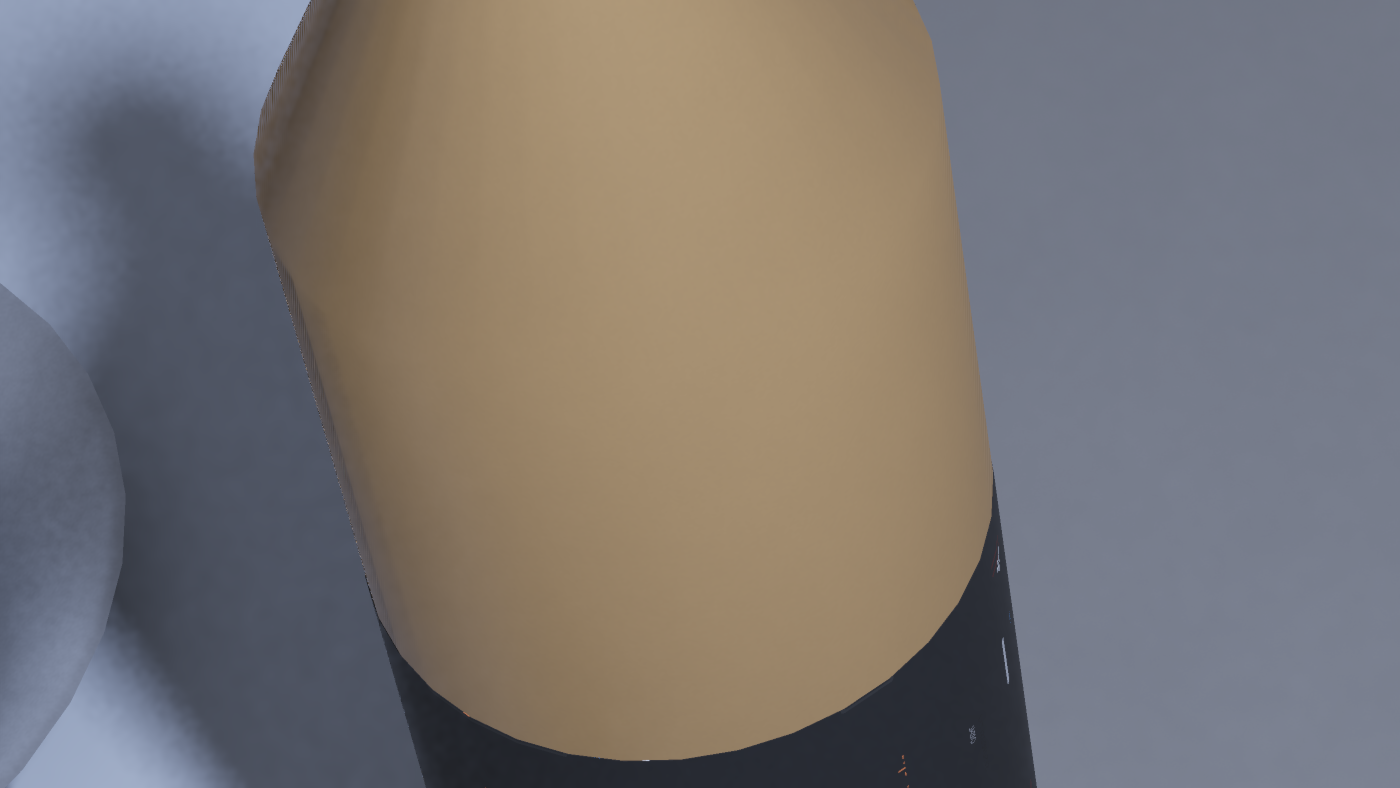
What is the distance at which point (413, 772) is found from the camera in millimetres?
880

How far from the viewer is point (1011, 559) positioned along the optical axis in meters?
1.784

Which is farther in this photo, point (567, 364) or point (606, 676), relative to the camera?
point (606, 676)

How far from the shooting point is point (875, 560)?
0.666m

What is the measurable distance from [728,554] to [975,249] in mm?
1237

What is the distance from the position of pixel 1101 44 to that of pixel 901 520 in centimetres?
128.9

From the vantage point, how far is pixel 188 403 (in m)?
0.942

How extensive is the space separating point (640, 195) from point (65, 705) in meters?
0.290

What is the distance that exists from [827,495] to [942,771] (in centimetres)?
7.1

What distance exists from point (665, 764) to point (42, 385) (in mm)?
275

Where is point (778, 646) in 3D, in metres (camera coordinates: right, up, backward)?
(0.010, -0.033, -0.666)

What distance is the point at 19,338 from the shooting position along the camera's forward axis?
3.060ft

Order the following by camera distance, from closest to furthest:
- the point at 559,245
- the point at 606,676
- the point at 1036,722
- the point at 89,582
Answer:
the point at 559,245 → the point at 606,676 → the point at 89,582 → the point at 1036,722

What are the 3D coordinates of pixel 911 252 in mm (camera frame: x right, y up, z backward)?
(26, 18, -639)

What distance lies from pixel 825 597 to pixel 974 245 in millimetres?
1224

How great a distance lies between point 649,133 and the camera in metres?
0.611

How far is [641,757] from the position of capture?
0.680 m

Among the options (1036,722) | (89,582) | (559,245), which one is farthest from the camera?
(1036,722)

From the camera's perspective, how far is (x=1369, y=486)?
70.25 inches

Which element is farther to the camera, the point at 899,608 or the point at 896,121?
the point at 899,608

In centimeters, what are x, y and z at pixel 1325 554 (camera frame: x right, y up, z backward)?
(21.6, -5.5, -176.7)

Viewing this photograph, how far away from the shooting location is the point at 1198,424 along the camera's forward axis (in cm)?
181.3
